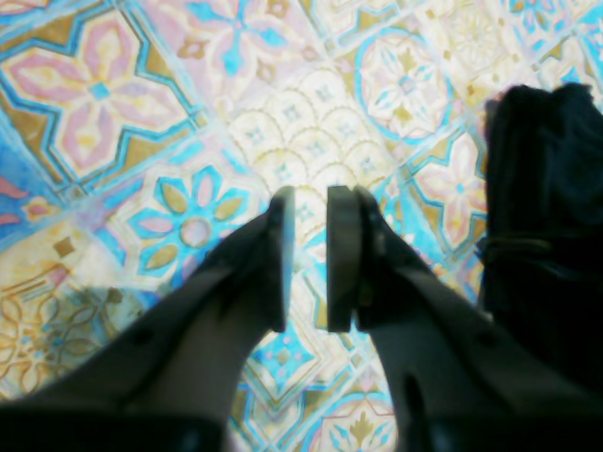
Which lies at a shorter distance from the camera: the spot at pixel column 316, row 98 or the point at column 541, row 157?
the spot at pixel column 316, row 98
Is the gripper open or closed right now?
slightly open
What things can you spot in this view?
gripper fingers, patterned tile-style surface, black fabric-like item
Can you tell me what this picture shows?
Two dark gripper fingers point over a colourful surface with a floral tile pattern, with a black, fabric-like item lying at the right edge.
